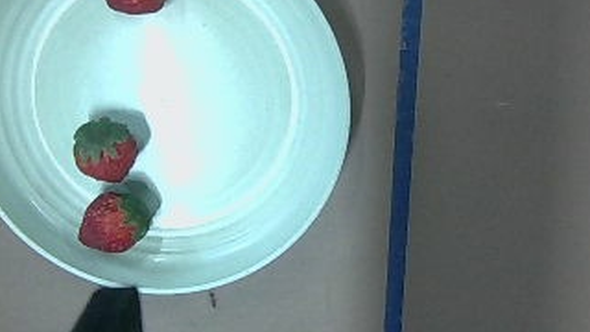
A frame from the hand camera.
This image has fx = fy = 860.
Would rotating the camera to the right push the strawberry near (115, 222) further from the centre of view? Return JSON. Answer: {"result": "yes"}
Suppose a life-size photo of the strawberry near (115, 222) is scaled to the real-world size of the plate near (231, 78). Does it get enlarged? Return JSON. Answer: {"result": "yes"}
